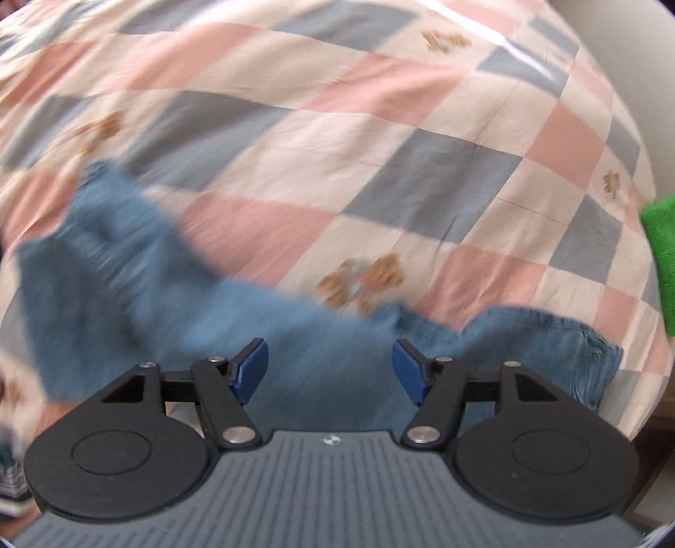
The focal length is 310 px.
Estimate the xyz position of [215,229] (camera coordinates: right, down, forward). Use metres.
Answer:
(-0.105, -0.034, 0.267)

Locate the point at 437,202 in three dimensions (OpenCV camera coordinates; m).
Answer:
(0.104, -0.064, 0.296)

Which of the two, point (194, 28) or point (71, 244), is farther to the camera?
point (194, 28)

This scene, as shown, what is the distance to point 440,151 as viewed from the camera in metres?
0.300

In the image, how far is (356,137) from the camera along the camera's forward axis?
0.293 meters

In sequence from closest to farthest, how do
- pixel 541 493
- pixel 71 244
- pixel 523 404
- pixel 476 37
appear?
pixel 541 493 < pixel 523 404 < pixel 71 244 < pixel 476 37

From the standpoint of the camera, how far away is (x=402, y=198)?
29.0 cm

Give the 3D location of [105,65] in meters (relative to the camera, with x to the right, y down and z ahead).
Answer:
(-0.301, -0.268, 0.265)

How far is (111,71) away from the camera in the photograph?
0.871ft

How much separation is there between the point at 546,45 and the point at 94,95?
69.2 cm

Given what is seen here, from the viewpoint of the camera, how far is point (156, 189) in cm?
26.7

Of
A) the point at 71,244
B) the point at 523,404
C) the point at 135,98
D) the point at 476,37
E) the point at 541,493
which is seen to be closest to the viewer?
the point at 541,493

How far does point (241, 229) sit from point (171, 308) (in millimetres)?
93

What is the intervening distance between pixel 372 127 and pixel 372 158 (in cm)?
3.7

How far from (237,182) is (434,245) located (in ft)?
0.646

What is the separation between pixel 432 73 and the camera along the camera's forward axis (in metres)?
0.311

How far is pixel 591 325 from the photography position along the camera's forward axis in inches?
11.81

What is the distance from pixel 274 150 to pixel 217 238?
10.0cm

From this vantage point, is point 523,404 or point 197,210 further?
point 197,210

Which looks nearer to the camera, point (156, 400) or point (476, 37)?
point (156, 400)

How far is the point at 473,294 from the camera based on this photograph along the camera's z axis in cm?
29.5

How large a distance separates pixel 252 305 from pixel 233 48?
0.298 m

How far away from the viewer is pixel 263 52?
0.297 meters
